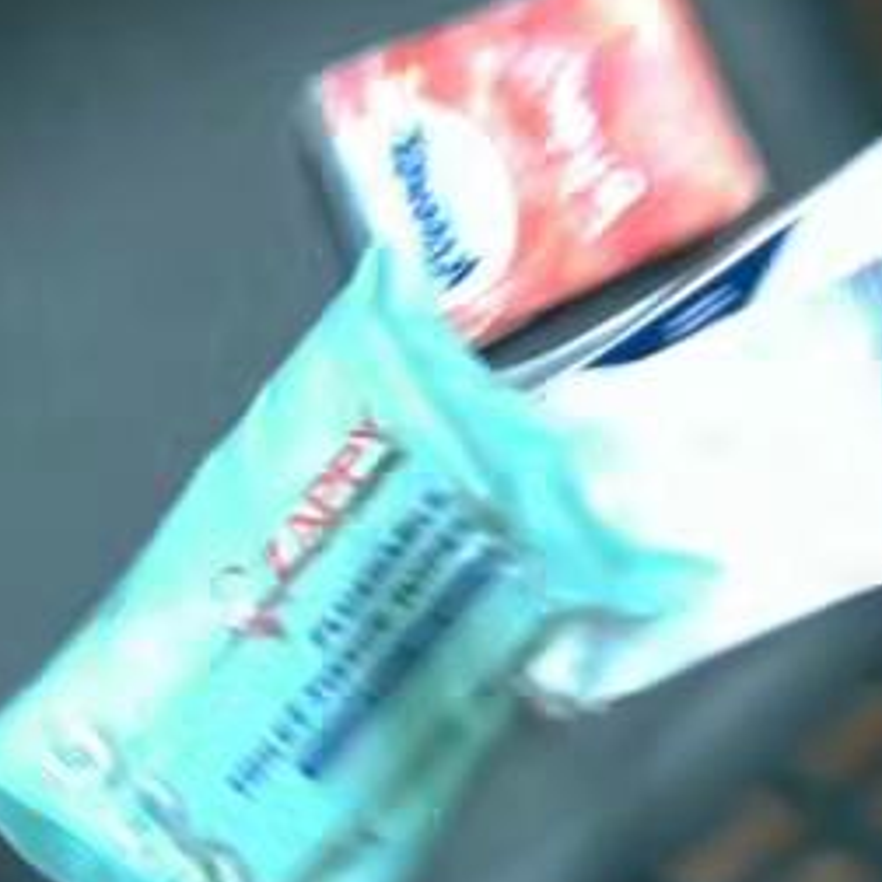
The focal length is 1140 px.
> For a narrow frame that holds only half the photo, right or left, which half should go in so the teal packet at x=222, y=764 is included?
Left
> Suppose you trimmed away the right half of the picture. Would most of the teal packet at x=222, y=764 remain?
Yes
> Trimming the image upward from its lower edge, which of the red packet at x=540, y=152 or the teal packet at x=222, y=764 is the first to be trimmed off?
The teal packet
